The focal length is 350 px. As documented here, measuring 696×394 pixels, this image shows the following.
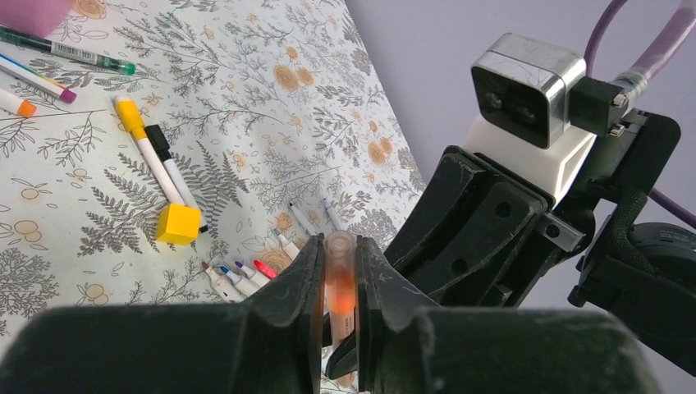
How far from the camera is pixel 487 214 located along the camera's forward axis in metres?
0.17

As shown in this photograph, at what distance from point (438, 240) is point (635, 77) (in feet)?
0.35

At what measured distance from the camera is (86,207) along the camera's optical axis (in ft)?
0.86

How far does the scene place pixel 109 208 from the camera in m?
0.27

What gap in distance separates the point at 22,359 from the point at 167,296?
28.2 centimetres

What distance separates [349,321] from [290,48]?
1.500 feet

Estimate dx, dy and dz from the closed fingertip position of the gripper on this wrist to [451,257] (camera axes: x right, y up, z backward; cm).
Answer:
(5.1, -0.8, -1.8)

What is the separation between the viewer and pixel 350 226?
1.518 feet

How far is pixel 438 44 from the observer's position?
615 millimetres

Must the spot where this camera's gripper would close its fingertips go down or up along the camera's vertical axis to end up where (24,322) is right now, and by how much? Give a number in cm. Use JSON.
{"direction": "down", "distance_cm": 5.7}

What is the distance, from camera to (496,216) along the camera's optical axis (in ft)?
0.54

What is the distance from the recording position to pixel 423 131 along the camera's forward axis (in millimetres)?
659

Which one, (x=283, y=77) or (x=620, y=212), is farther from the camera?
(x=283, y=77)

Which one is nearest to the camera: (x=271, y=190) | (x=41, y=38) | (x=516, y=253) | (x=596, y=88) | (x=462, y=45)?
(x=596, y=88)

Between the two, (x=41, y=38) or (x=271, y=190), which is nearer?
(x=41, y=38)

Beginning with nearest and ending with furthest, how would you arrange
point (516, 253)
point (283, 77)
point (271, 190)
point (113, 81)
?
point (516, 253)
point (113, 81)
point (271, 190)
point (283, 77)

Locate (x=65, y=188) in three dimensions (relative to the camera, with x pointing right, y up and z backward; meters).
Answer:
(-0.209, 0.009, -0.256)

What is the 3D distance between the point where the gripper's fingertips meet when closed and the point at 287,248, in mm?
234

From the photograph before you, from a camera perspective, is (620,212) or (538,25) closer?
(620,212)

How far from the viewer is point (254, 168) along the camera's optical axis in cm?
38.6

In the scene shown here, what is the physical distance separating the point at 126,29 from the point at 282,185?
0.21 m

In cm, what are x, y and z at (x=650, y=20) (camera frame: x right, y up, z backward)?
(38.4, 23.1, -44.7)

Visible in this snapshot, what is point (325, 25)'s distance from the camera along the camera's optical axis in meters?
0.60

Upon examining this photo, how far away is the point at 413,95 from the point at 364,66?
106 millimetres

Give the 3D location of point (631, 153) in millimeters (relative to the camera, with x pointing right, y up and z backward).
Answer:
(160, 27, -198)

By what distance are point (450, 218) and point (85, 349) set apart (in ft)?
0.54

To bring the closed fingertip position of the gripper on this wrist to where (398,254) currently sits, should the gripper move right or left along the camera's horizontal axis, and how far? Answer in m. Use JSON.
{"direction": "right", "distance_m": 0.027}
